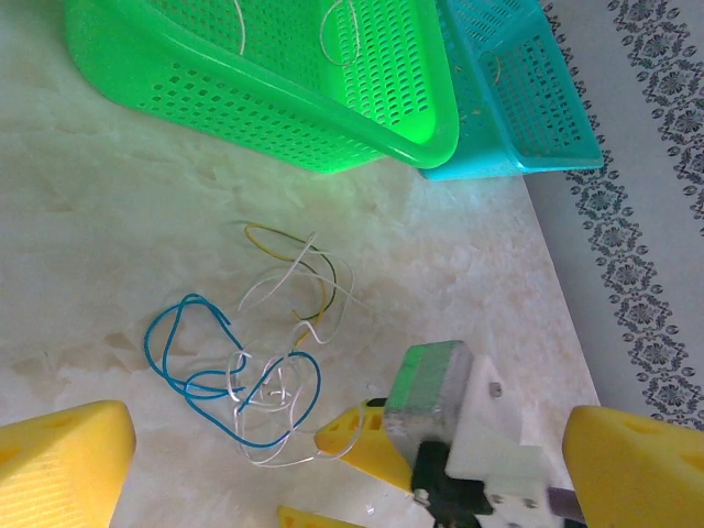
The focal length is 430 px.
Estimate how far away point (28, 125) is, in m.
0.208
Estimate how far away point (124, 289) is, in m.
0.216
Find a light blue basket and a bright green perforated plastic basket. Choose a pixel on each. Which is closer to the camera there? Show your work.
Light blue basket: pixel (524, 123), depth: about 64.7 cm
Bright green perforated plastic basket: pixel (172, 46), depth: about 16.4 cm
Compare the depths: 16.4 < 64.7
Answer: bright green perforated plastic basket
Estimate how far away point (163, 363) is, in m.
0.217
